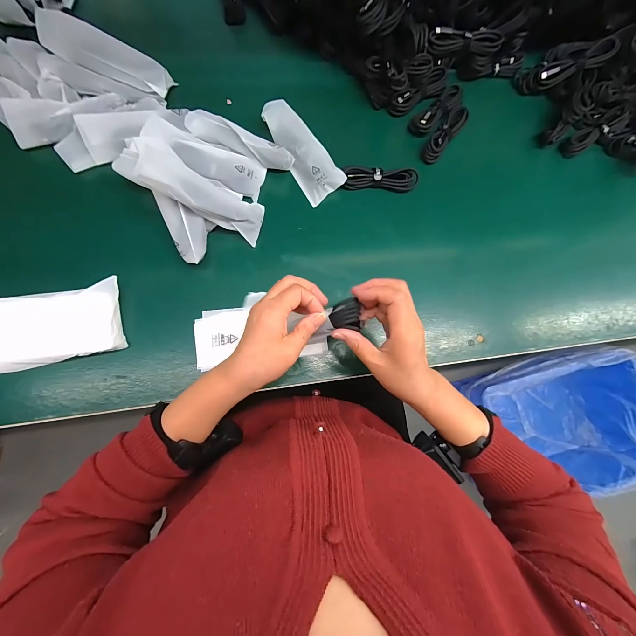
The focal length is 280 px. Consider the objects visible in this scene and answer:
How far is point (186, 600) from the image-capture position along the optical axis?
0.153 m

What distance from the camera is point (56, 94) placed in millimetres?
366

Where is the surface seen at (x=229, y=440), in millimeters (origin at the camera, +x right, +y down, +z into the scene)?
(-98, 137, 313)

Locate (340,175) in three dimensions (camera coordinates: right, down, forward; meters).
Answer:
(0.031, -0.203, 0.400)

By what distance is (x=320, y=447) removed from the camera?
233 millimetres

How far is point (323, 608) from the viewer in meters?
0.153

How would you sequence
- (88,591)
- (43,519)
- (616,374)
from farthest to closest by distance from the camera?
(616,374) → (43,519) → (88,591)

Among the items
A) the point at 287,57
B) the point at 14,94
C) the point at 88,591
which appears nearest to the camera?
the point at 88,591

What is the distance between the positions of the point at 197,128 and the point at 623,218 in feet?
2.310

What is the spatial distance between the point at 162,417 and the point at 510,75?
28.67 inches

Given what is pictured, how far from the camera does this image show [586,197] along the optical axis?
511mm

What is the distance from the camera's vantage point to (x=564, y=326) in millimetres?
421

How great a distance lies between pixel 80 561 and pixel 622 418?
161.0 centimetres

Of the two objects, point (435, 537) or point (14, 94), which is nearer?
point (435, 537)

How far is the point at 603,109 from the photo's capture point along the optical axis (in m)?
0.467

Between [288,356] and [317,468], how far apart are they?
101mm

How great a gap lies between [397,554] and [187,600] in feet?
0.404

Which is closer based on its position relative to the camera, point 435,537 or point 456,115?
point 435,537

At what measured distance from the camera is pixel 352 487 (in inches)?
8.19

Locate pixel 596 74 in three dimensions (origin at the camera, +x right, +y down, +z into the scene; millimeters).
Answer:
(456, -398, 461)

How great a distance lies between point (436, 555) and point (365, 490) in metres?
0.055

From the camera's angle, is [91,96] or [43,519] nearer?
[43,519]

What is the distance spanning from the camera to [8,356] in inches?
12.42
